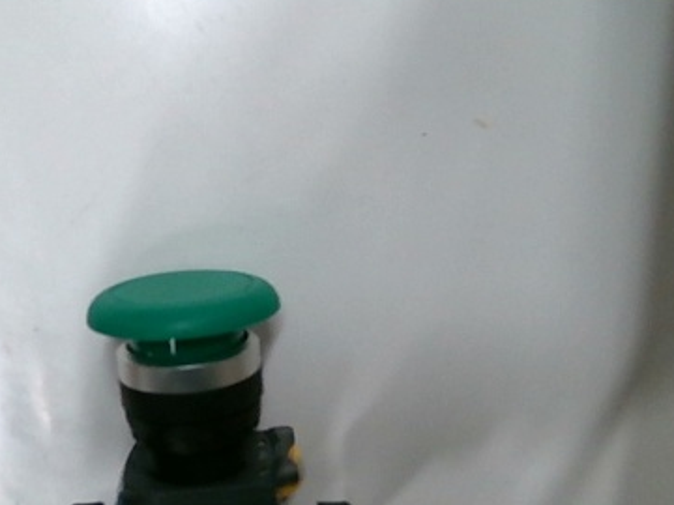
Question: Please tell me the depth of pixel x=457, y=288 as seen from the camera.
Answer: 0.186 m

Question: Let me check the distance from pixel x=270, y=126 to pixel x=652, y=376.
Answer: 0.117 m

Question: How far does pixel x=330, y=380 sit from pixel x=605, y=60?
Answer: 0.102 m

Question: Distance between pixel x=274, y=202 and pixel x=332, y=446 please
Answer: 0.065 m

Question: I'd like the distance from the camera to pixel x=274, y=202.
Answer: 0.178 m

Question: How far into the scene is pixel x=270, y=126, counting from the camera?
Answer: 0.175 m

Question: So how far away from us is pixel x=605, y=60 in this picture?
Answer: 0.181 m

